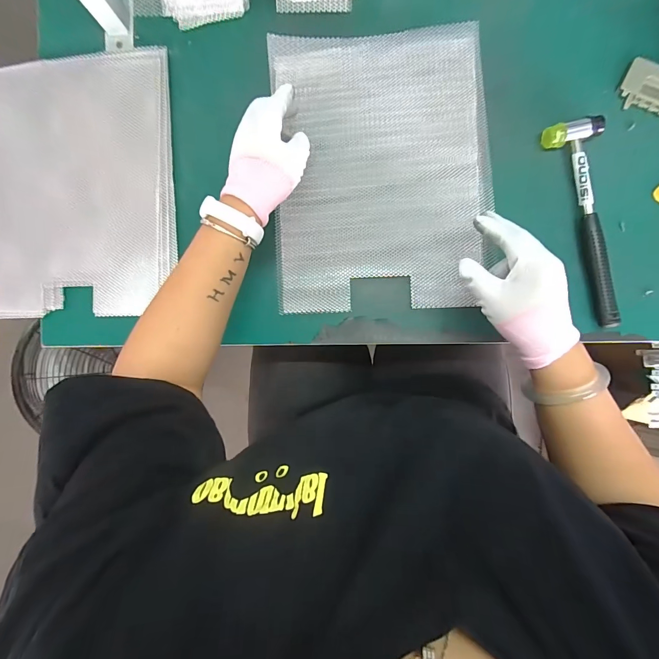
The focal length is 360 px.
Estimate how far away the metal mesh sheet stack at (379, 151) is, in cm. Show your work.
Endpoints: (416, 29), (416, 309)
Physical span ~ 33.8 cm
Apparent span = 309 - 29 = 280 px
Distance from the camera = focal length * physical span / apparent span = 360 * 33.8 / 280 = 43.5 cm
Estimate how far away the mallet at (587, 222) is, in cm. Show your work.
Endpoints: (584, 117), (601, 327)
Physical span ~ 24.8 cm
Apparent span = sqrt((601 - 584)**2 + (327 - 117)**2) = 211 px
Distance from the camera = focal length * physical span / apparent span = 360 * 24.8 / 211 = 42.3 cm
